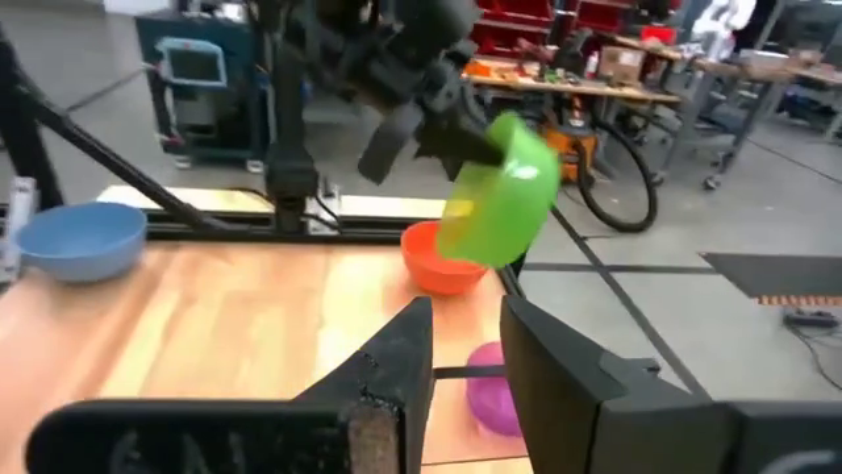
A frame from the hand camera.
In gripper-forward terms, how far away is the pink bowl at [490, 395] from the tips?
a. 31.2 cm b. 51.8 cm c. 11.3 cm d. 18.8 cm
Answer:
a.
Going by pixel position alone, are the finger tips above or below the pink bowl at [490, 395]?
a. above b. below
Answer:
a.
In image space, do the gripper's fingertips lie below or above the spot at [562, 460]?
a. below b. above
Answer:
b.
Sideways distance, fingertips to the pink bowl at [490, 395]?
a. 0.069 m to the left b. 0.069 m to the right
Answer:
b.
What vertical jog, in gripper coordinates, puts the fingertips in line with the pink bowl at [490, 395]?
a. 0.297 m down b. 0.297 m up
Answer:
a.
